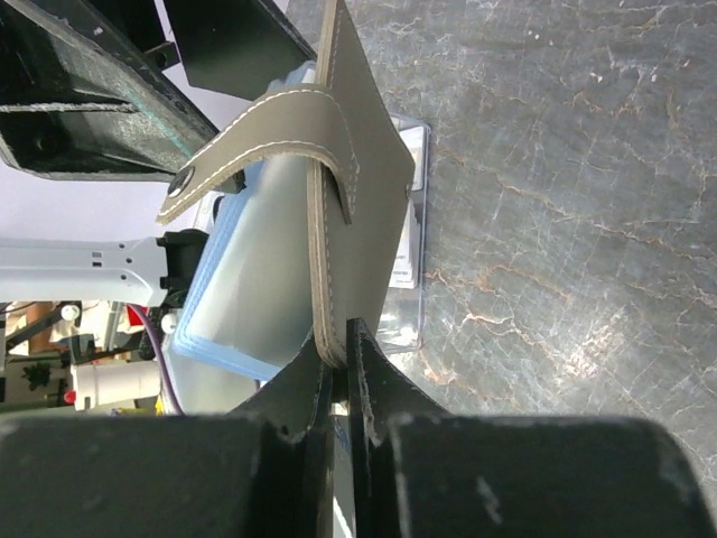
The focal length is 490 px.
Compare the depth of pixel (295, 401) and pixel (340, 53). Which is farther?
pixel (340, 53)

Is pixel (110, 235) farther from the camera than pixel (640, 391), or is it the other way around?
pixel (110, 235)

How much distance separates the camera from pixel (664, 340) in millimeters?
263 mm

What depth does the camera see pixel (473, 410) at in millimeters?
364 mm

